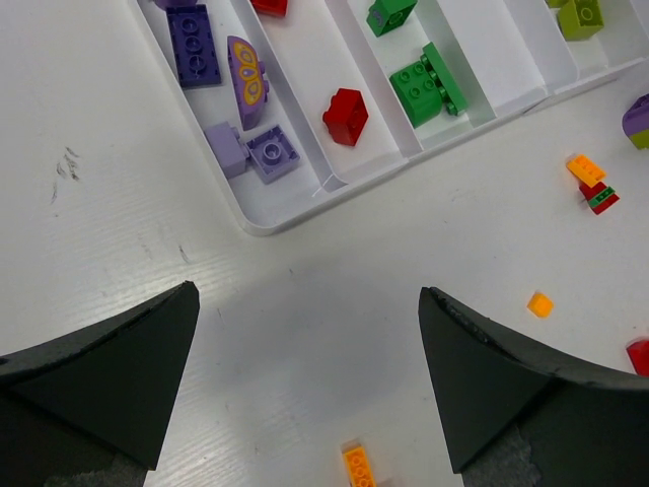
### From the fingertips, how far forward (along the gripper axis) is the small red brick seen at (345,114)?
About 19.3 cm, forward only.

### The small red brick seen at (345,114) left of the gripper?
no

